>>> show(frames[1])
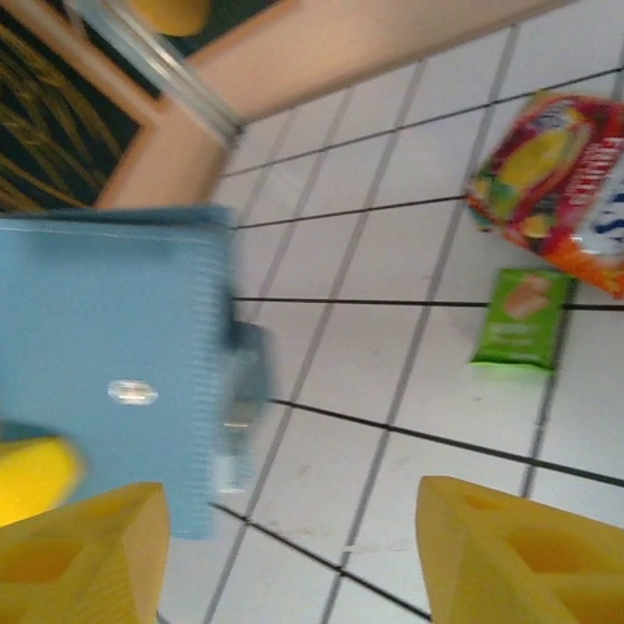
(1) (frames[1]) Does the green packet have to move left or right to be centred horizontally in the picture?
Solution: left
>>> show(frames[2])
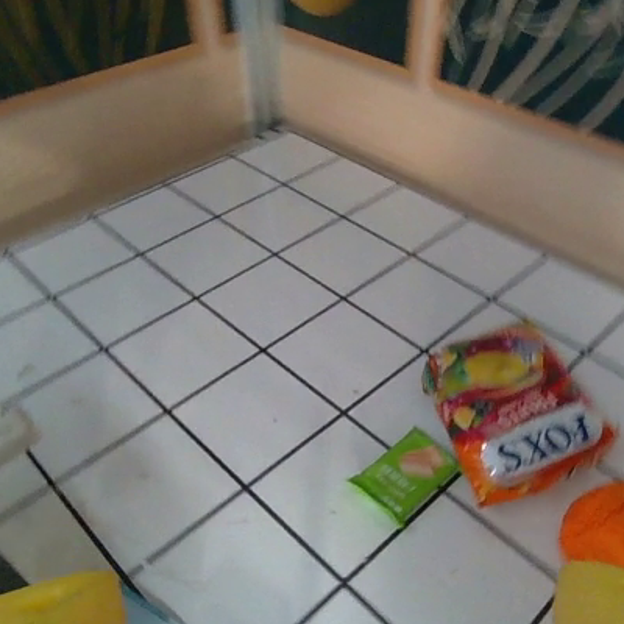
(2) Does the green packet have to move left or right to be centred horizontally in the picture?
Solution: left
